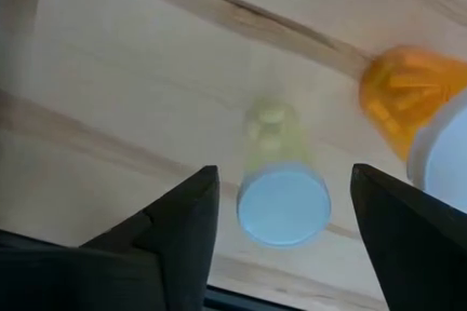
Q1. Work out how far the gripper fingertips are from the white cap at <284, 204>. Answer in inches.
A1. 0.6

